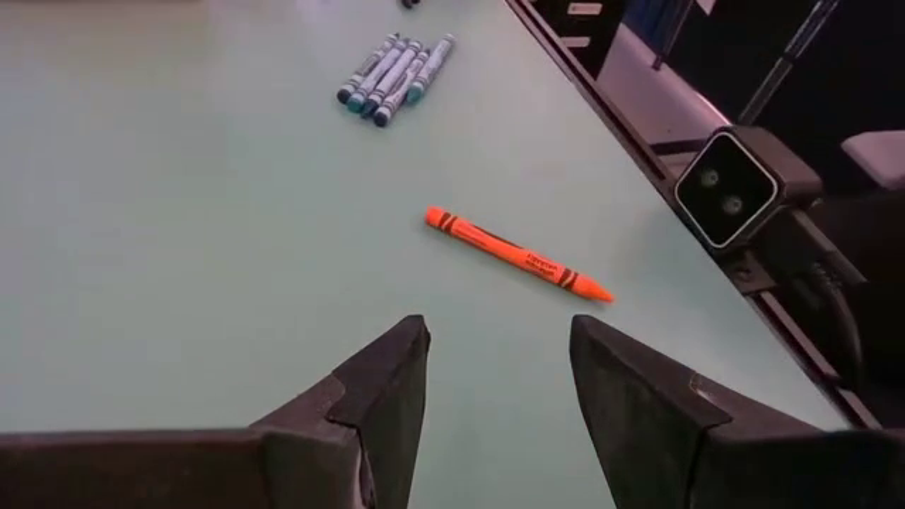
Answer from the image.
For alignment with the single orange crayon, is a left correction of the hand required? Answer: no
